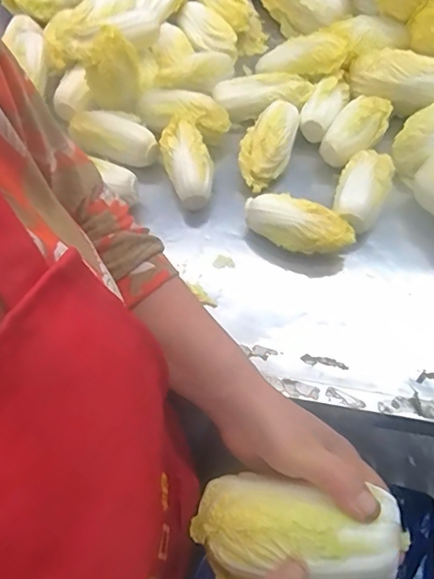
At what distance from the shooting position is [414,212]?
614 mm

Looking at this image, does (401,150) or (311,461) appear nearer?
(311,461)

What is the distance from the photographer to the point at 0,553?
0.585 ft

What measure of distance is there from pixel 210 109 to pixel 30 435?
1.694 ft

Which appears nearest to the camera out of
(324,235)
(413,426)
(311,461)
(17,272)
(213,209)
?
(17,272)

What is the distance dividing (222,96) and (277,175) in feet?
0.432

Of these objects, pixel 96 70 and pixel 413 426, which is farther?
pixel 96 70

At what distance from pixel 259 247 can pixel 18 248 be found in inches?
15.87

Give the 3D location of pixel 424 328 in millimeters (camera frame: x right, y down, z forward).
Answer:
(216, 41, 533)

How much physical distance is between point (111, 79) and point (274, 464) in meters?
0.480

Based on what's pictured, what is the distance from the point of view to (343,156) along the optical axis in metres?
0.616

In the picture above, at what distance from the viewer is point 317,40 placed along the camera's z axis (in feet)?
2.186

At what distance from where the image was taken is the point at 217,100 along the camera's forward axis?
0.661 meters

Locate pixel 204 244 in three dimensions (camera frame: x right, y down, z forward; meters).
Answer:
(-0.013, -0.050, 0.589)

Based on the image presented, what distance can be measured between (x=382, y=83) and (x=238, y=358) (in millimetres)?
460

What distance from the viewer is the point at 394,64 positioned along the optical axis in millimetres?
651

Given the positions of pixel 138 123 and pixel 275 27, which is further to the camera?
pixel 275 27

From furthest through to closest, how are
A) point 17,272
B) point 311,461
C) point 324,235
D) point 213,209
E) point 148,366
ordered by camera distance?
point 213,209 > point 324,235 > point 311,461 > point 148,366 > point 17,272

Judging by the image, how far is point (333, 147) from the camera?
0.618m

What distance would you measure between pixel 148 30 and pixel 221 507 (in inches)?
23.13

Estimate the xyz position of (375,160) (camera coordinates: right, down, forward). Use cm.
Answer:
(18.3, -14.7, 60.5)

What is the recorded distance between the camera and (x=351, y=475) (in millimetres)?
306

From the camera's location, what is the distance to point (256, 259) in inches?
22.95
